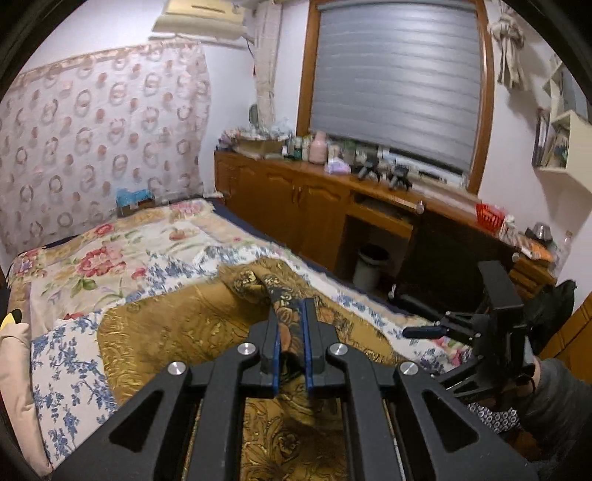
Let me check the distance from the spot at 275,224 to the spot at 178,102. I need it in m. Number only. 1.42
Let me check the distance from the spot at 362,115 to the spot at 451,114. I need it in m. Number only. 0.69
Let me check the distance from the spot at 121,240 to the spot at 377,120. I need it in m. Number only. 1.81
